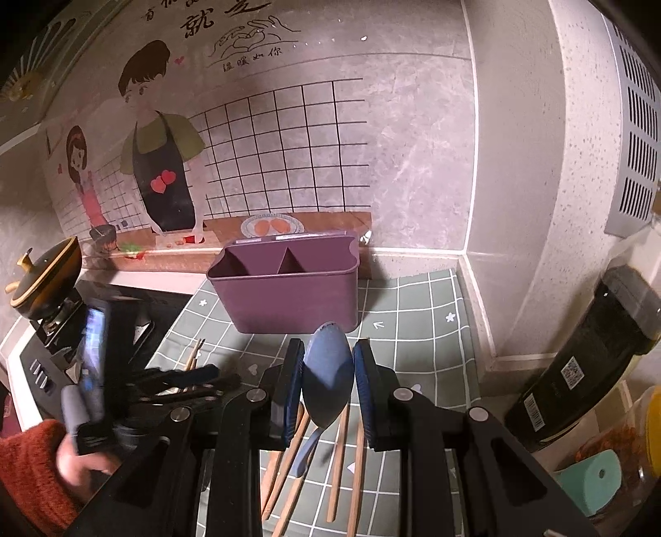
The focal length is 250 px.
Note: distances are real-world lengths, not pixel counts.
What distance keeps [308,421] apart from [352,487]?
0.282 ft

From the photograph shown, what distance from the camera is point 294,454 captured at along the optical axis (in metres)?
0.209

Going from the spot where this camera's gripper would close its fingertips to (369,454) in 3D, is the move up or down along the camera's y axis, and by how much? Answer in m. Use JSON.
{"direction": "down", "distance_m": 0.133}

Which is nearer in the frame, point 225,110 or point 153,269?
point 225,110

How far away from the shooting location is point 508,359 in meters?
0.202

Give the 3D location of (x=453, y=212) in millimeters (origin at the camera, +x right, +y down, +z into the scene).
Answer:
(178, -98, 324)

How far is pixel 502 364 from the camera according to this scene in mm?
202

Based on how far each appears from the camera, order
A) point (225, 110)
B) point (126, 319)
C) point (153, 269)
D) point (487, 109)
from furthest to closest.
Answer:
point (153, 269), point (225, 110), point (487, 109), point (126, 319)

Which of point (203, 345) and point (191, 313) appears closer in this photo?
point (203, 345)

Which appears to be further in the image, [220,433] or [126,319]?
[126,319]

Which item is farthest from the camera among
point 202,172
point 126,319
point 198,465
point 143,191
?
point 143,191

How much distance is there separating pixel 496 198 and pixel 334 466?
1.054 feet

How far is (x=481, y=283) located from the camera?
27.7 cm

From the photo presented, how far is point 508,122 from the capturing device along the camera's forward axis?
160 millimetres

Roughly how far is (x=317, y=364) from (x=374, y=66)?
12.93 inches

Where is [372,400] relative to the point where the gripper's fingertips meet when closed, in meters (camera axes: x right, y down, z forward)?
(0.013, 0.002, -0.053)

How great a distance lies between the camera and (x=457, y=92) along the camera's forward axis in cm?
22.1

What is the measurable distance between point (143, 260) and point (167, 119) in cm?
38.1

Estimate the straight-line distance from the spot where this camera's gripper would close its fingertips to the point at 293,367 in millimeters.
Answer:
41

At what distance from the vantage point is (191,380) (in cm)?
22.2

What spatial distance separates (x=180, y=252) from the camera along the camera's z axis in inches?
19.15

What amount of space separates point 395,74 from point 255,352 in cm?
40.4

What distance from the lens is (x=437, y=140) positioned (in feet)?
0.883

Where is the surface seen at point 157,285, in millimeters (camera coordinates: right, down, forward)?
(-397, 11, 490)

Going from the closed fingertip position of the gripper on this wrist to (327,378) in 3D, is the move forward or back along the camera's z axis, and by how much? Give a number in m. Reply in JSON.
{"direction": "back", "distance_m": 0.032}

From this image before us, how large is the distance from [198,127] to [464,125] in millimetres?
393

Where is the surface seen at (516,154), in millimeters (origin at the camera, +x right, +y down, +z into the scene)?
(167, -112, 160)
